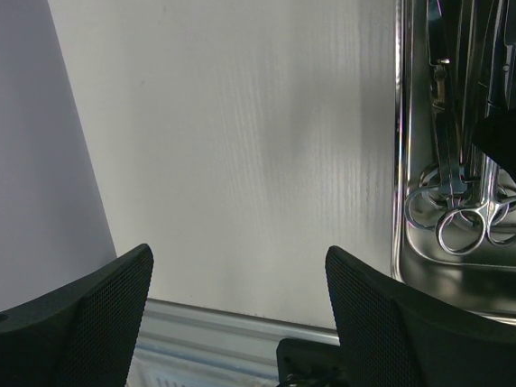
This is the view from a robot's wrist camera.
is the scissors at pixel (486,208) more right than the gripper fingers yes
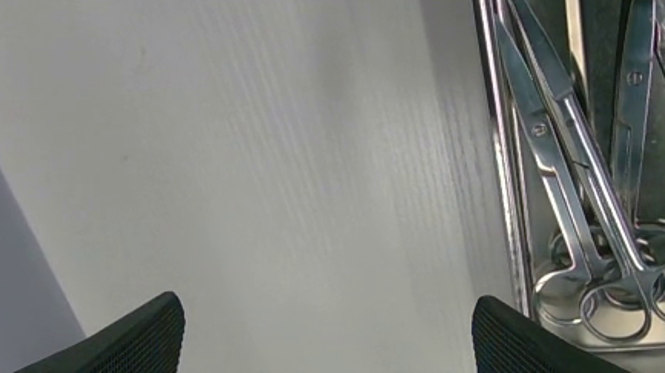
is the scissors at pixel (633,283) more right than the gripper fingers yes
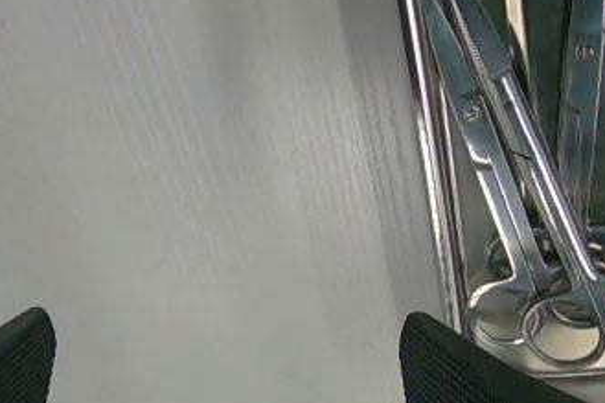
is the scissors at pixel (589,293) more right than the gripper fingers yes
